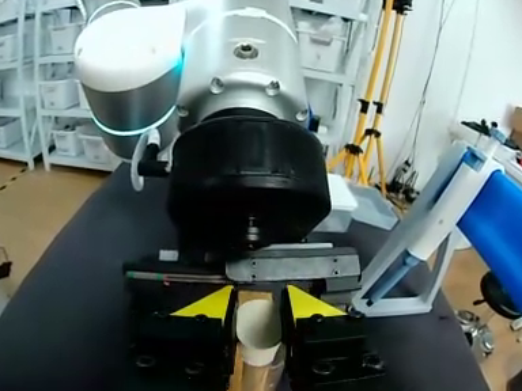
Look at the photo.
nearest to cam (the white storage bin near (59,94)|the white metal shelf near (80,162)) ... The white storage bin.
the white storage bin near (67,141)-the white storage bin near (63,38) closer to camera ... The white storage bin near (63,38).
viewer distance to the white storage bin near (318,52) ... 152.8 cm.
